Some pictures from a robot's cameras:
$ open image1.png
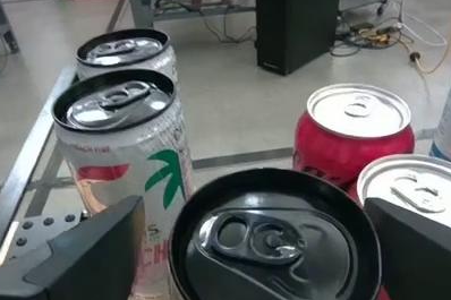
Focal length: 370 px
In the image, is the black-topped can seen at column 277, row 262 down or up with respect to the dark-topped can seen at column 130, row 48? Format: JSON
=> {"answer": "down"}
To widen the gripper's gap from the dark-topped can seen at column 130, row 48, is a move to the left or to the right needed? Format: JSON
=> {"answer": "right"}
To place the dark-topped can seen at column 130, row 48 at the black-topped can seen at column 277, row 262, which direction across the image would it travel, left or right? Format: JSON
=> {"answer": "right"}
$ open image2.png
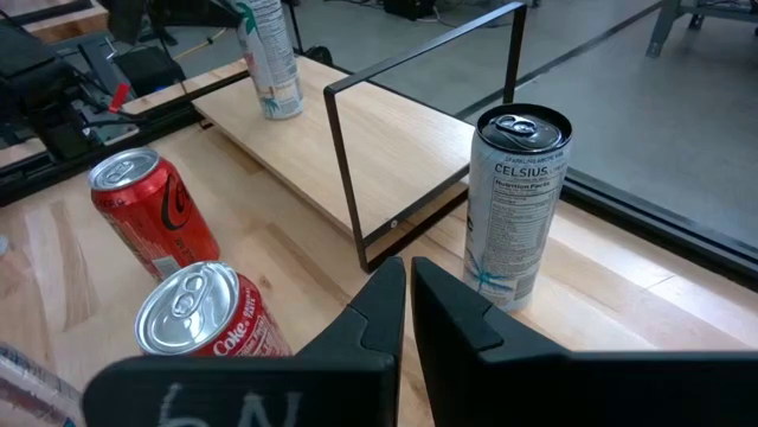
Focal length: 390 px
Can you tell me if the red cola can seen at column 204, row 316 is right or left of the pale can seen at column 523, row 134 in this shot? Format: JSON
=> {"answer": "left"}
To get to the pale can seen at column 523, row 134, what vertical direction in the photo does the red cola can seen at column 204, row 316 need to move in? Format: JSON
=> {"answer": "up"}
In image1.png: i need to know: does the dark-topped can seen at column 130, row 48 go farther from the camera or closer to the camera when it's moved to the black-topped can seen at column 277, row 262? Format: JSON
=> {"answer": "closer"}
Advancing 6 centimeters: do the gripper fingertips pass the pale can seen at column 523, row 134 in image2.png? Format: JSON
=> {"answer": false}
